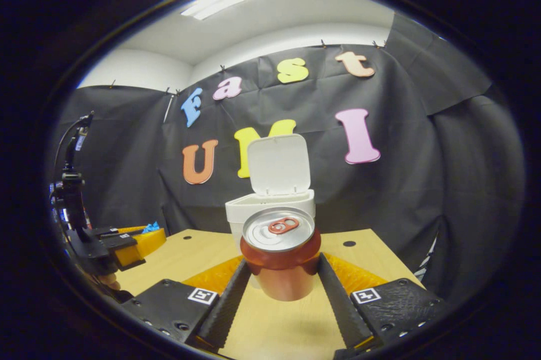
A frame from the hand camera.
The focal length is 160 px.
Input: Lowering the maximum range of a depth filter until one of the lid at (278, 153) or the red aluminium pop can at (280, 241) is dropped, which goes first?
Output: the lid
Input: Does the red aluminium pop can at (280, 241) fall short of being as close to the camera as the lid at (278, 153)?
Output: no
